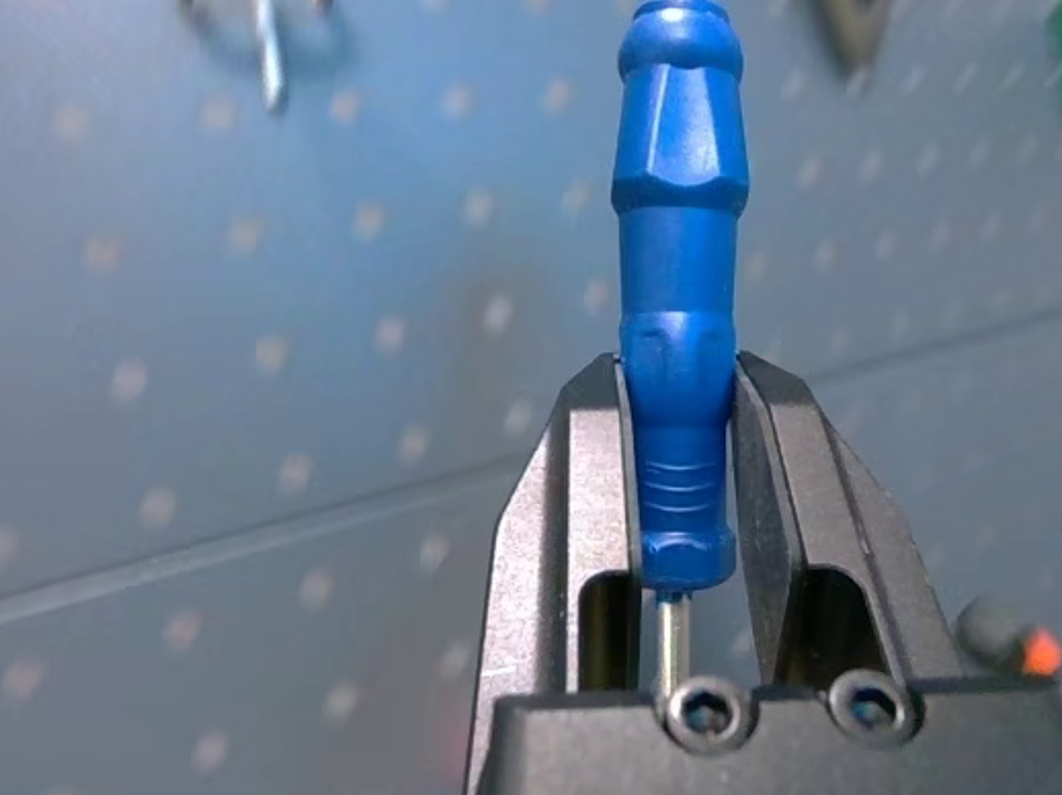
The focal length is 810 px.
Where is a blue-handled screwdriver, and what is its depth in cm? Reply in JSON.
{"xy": [679, 296], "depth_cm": 17.2}
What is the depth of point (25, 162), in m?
0.158
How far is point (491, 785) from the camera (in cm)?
8.2
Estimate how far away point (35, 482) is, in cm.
15.6
